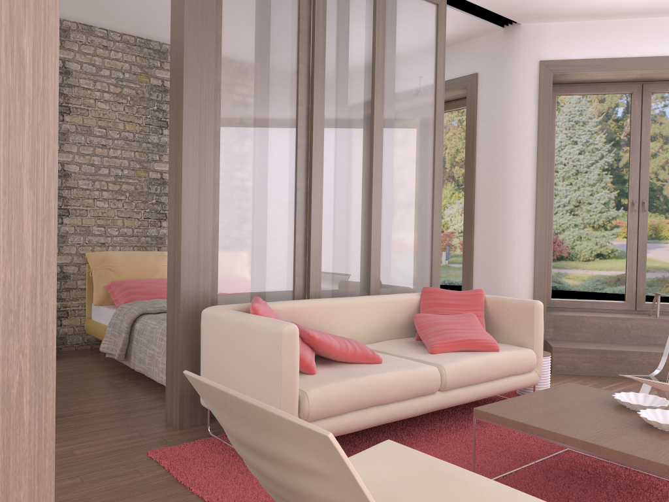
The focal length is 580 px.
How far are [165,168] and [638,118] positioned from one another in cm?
488

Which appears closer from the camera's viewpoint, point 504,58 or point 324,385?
point 324,385

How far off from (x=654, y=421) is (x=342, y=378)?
1403mm

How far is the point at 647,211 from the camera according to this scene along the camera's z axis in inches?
223

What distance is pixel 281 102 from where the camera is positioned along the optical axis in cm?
399

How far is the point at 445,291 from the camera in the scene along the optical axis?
4378 mm

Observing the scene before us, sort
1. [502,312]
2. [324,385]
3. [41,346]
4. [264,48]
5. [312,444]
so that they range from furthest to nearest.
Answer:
[502,312] → [264,48] → [324,385] → [312,444] → [41,346]

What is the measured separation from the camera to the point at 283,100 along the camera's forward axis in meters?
3.99

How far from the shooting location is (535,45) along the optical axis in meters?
5.51

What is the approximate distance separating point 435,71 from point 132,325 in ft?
10.7

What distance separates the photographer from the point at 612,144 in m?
5.73

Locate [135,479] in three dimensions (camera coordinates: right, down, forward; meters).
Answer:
(-0.94, 1.08, 2.74)

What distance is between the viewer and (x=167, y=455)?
9.84 ft

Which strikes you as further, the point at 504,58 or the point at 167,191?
the point at 167,191

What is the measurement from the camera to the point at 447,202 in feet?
21.8

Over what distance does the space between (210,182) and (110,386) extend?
194cm

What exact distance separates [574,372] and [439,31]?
3.16 meters

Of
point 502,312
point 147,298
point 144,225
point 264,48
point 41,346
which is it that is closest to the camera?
point 41,346

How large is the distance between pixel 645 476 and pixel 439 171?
9.05 feet

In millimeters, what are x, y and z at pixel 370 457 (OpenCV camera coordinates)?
(132, 754, 2114)

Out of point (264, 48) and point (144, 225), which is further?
point (144, 225)

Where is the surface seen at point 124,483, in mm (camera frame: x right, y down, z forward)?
(-977, 1080, 2694)

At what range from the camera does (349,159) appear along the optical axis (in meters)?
4.32
